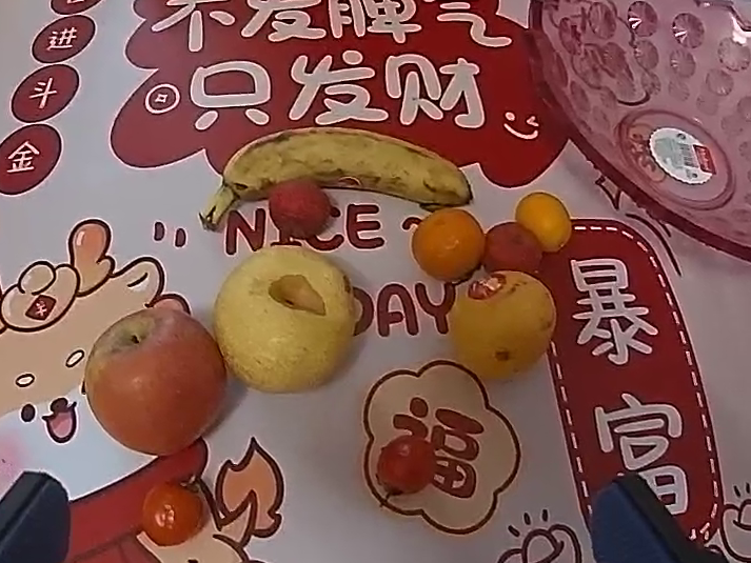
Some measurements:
The side of the image the banana must move toward to reach the red apple is the left.
direction to move the yellow pear to reach the red apple, left or right: left
In this photo, the way the yellow-orange fruit at (500, 322) must go, left or right, to reach the red apple is left.
